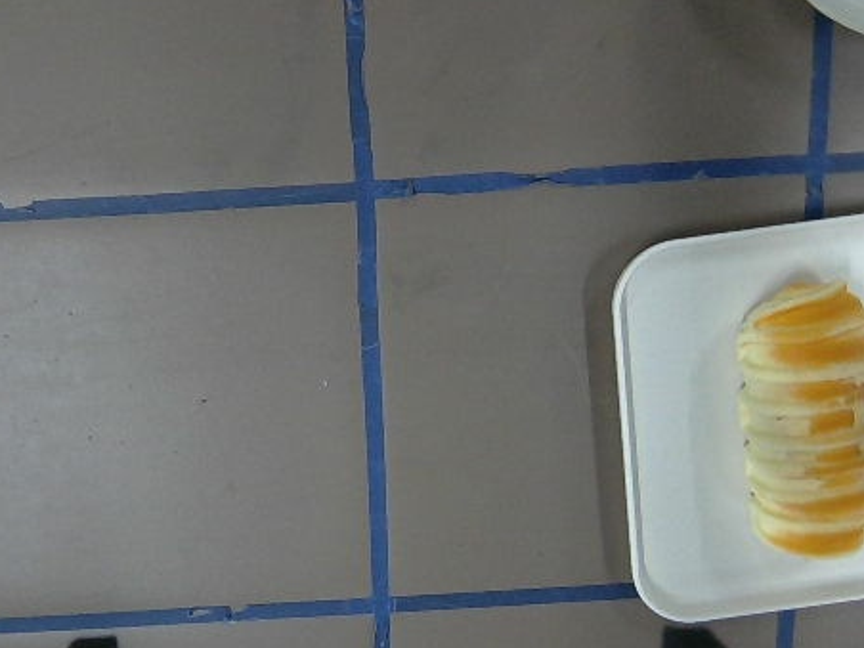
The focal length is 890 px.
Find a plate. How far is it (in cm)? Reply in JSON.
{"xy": [683, 301], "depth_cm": 47.4}
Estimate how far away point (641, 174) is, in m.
0.462
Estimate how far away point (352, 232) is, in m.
0.467
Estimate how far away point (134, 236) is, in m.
0.466
